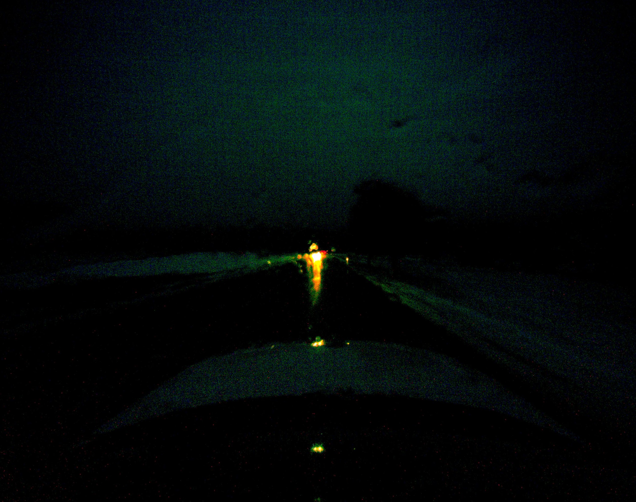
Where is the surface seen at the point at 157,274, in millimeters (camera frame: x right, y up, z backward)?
(-10759, -1588, -15568)

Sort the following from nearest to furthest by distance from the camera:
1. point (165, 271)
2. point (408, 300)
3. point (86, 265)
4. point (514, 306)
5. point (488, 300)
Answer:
1. point (408, 300)
2. point (514, 306)
3. point (488, 300)
4. point (165, 271)
5. point (86, 265)

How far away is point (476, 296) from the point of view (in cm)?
1082

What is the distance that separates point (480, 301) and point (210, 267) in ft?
74.7

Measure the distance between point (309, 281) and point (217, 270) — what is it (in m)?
13.5

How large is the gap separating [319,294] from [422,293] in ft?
13.2

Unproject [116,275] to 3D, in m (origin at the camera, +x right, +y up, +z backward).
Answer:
(-11.44, -1.45, -13.23)

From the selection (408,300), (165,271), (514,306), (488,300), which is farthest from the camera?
(165,271)

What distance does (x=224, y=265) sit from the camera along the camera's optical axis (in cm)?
2723

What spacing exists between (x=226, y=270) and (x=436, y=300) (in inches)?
765

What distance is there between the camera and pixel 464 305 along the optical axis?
7.63m

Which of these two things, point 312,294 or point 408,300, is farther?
point 312,294

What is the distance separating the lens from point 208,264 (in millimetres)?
25923

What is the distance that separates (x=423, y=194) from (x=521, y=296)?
27.1ft

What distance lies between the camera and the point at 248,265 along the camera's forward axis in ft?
100

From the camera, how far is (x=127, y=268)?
56.8ft

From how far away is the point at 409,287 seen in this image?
1065cm

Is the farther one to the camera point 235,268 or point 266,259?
point 266,259

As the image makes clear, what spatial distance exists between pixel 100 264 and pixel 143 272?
37.0 feet

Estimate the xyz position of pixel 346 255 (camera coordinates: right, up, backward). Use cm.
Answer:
(272, -63, -2750)

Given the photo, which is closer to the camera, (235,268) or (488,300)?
(488,300)

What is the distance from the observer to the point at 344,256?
1080 inches

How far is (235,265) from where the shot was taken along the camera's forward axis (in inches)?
1110
